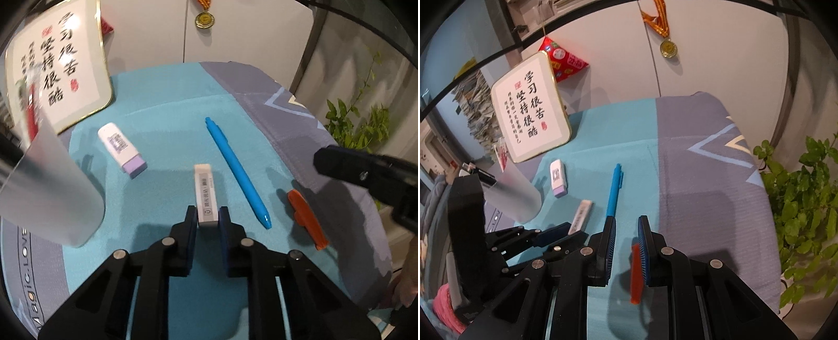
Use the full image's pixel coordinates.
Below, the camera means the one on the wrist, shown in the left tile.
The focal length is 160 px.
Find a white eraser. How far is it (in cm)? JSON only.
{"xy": [205, 192], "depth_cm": 12.8}
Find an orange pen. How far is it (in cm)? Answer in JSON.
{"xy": [307, 218], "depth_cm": 12.4}
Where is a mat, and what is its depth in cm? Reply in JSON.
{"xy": [167, 109], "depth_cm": 20.0}
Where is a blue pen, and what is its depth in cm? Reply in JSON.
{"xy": [236, 171], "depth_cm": 15.0}
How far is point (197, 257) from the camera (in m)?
0.108
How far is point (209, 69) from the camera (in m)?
0.300
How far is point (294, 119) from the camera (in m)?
0.225
